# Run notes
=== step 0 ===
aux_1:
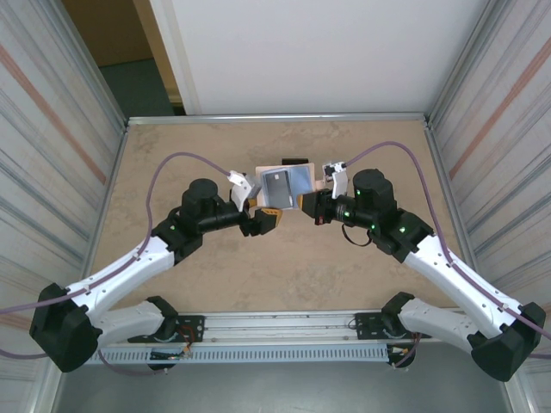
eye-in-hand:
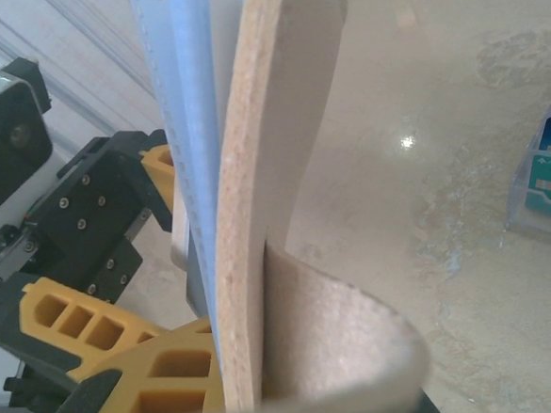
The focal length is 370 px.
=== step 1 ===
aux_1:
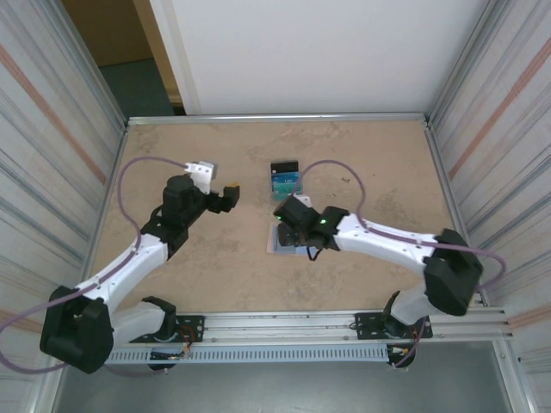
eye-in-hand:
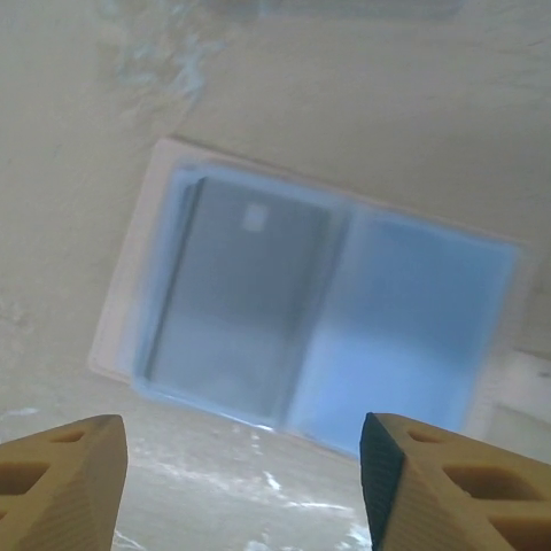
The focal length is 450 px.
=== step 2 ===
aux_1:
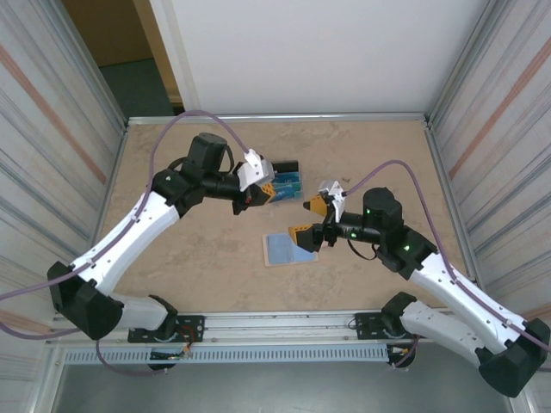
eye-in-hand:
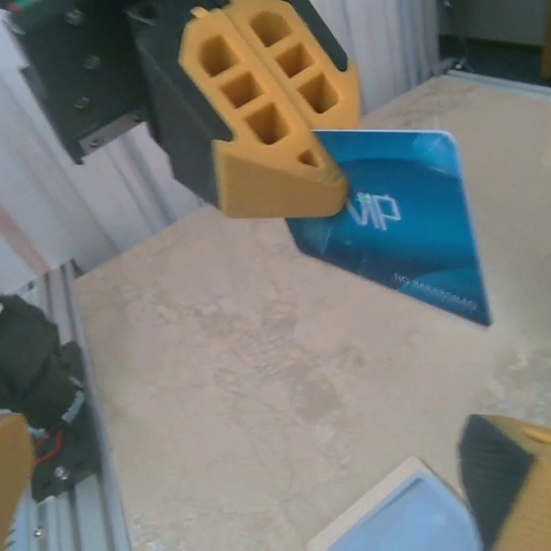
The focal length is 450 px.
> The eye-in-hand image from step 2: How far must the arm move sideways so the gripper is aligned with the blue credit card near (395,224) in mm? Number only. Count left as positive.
-39
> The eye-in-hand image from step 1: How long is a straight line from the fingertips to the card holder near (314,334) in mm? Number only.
92
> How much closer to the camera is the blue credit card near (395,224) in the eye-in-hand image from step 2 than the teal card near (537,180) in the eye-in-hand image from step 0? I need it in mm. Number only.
180
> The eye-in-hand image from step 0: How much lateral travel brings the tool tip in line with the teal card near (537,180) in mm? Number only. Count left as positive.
-234
